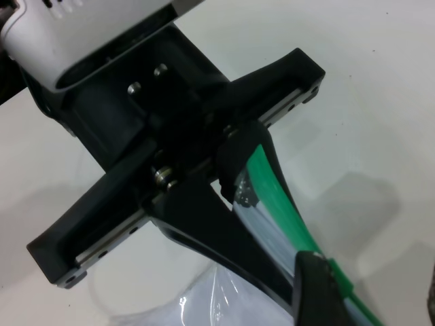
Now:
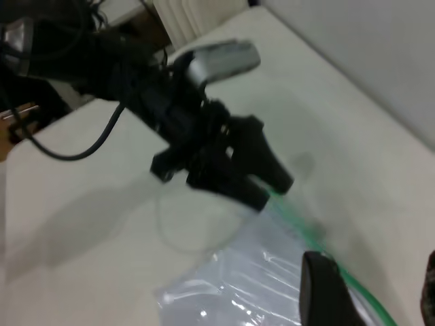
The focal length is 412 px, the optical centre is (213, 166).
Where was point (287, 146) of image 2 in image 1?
[322, 64]
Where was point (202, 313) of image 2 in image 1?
out of view
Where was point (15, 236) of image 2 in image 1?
out of view
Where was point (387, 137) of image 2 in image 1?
out of view
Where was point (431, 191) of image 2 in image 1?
out of view
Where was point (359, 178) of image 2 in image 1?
out of view
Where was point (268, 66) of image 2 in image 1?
out of view
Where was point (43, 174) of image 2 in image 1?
out of view
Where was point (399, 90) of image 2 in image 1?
out of view
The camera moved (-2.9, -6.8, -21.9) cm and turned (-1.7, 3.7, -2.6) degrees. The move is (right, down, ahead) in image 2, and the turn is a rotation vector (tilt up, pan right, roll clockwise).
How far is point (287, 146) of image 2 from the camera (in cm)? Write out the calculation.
Same point in image 1: (322, 64)
Lens distortion: small
With the camera's turn undone = (322, 64) rotated by (1.7, -3.7, 2.6) degrees = (299, 57)
Disparity in y = 57 − 146 = -89 px
Pixels from centre = 57 − 166 = -109 px
Depth = (focal length × move down − pixels from centre × move ahead) ÷ disparity = (412 × (-6.8) − (-109) × (-21.9)) ÷ (-89) = (-2801.6 − 2387.1) ÷ (-89) = -5188.7 ÷ (-89) = 58.3 cm
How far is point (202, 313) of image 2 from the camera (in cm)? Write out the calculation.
Same point in image 1: out of view, so can't triangulate
Depth ≈ 47.9 cm
